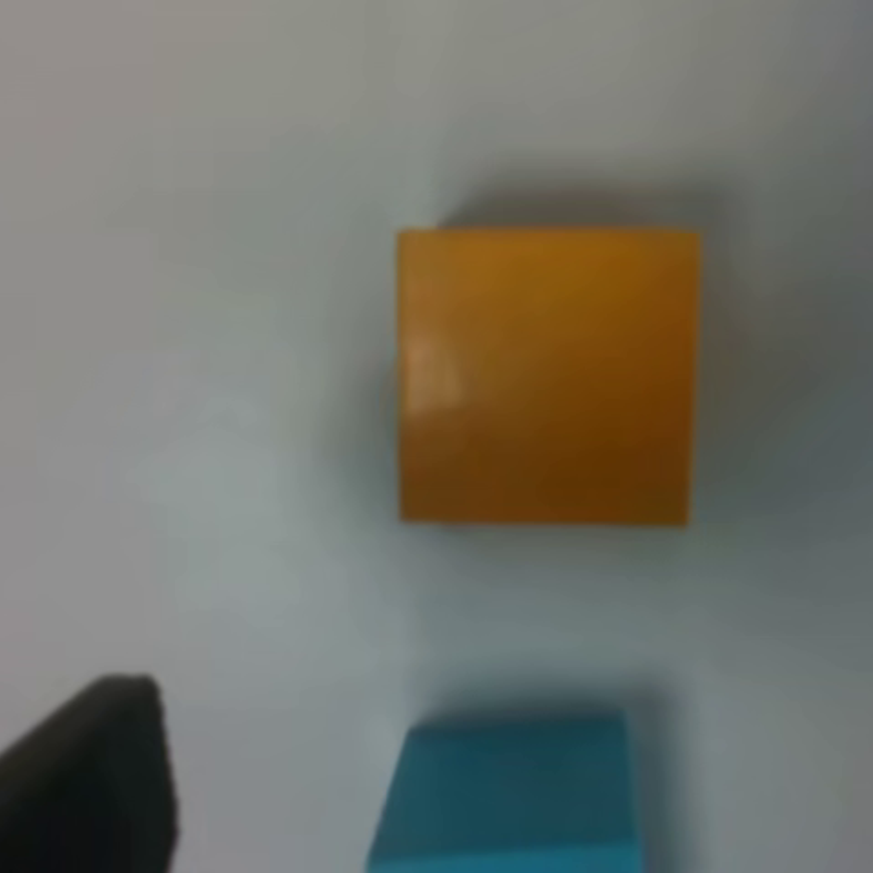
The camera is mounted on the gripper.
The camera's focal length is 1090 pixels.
how far in front of the tool tip is the orange block seen at (549, 341), along the approach
Tell me briefly. Close to 0.052 meters.
Give the horizontal offset in the image from the fingertips to the orange block seen at (549, 341). Tell me briefly. 0.003 meters to the right, roughly.
State the up/down offset of the orange block seen at (549, 341) from the gripper's pointing line in the gripper frame. Tell me briefly. Target offset 0.028 meters up.
